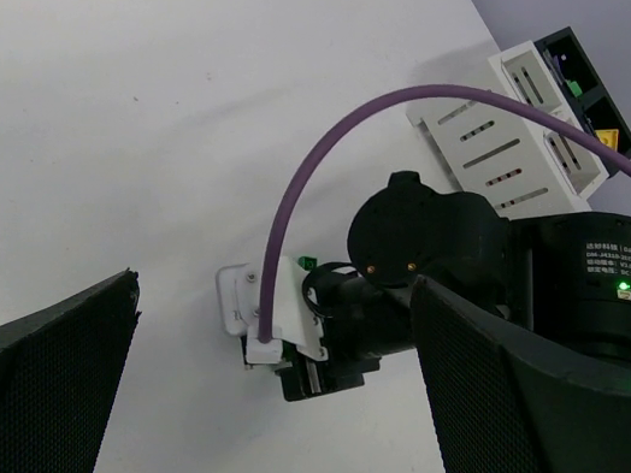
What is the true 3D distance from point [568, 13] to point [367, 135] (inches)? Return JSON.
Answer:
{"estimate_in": 16.6}
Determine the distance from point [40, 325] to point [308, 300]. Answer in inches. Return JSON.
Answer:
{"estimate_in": 8.9}
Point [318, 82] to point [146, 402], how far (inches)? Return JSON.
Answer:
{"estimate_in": 15.1}
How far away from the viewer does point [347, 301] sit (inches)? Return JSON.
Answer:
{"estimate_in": 12.4}
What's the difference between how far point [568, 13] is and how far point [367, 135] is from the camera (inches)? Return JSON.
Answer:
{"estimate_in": 6.3}
